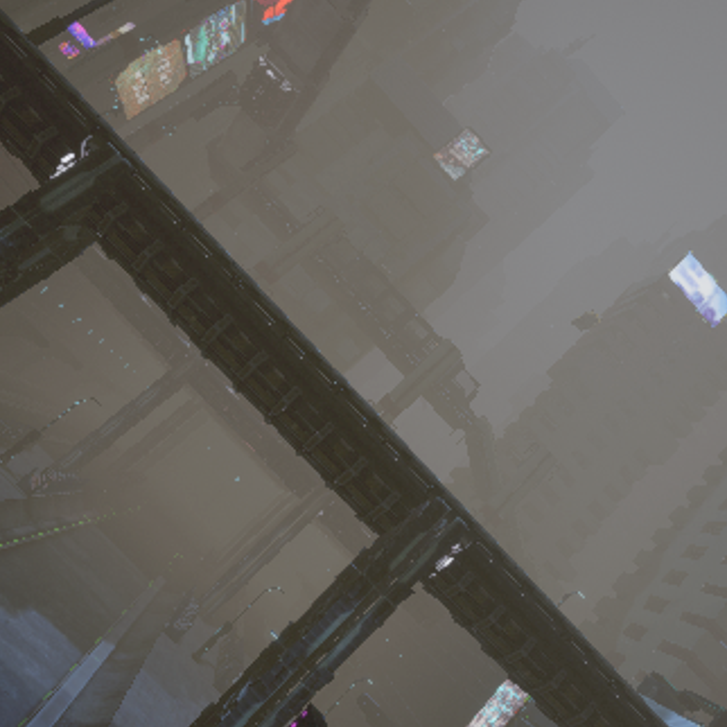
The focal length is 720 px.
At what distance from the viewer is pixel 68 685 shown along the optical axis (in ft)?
91.3

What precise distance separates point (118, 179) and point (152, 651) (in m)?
25.5

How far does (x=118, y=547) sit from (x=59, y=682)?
2849 centimetres

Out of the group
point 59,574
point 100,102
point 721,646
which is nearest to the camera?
point 59,574

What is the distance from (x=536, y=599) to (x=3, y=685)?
57.4 feet

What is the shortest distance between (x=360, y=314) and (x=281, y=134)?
1795cm

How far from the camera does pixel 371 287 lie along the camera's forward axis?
2994 inches

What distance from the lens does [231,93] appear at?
2531 inches

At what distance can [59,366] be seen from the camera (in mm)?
82398

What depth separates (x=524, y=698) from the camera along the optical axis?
3612cm

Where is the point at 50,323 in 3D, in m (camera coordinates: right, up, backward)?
(-26.51, 3.58, -69.74)

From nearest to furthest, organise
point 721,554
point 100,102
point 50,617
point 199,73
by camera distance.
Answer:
point 50,617, point 721,554, point 100,102, point 199,73

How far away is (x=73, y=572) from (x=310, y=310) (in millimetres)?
41240

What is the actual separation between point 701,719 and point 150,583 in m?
41.4

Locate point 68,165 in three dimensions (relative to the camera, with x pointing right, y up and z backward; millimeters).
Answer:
(-7690, 5387, -21304)

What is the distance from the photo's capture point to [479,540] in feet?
67.3

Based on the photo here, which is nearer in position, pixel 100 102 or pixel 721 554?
pixel 721 554

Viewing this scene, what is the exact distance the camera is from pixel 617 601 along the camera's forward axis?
2567 inches

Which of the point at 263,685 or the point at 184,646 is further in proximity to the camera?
the point at 184,646

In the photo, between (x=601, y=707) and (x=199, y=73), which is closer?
(x=601, y=707)

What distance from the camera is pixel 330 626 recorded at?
2023 centimetres

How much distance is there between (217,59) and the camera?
238 ft

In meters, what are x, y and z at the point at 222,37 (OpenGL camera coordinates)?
(-12.26, 30.16, -69.57)
